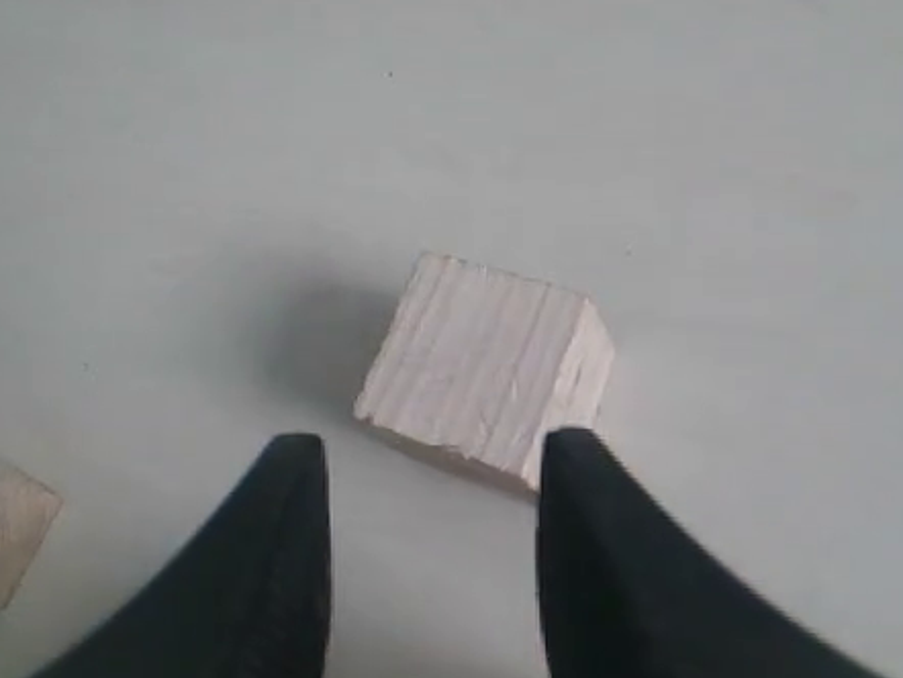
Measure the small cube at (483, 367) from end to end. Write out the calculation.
True size ~ 6.4 cm
Edge pixels: (389, 334), (597, 408)
Apparent size = sqrt((597 - 389)**2 + (408 - 334)**2) = 221 px
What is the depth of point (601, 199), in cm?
32.4
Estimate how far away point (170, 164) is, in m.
0.389
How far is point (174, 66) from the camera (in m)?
0.411
